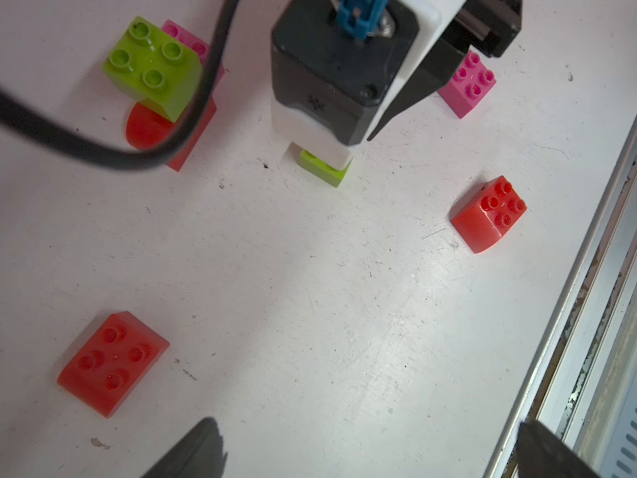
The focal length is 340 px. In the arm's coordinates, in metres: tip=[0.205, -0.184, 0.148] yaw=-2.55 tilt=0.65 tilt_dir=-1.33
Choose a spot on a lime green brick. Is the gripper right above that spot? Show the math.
Lime green brick: pixel (151, 65)
Going straight down, the gripper lands at: (312, 357)
Error right in the picture ≈ -0.087 m
Error up in the picture ≈ 0.141 m
Picture right, in the arm's axes = (cos(yaw), sin(yaw)) = (cos(-2.55), sin(-2.55)) = (-0.830, -0.558)
Picture up, in the arm's axes = (-sin(yaw), cos(yaw)) = (0.558, -0.830)
Move = error right * picture right + error up * picture up = -0.087 * (-0.830, -0.558) + 0.141 * (0.558, -0.830) = (0.151, -0.068) m
Goal = tip + move = (0.205, -0.184) + (0.151, -0.068) = (0.356, -0.252) m
Distance to move = sqrt(0.151^2 + (-0.068)^2) = 0.166 m
Lined up (within 0.02 m)? 0.166 >= 0.02, so no
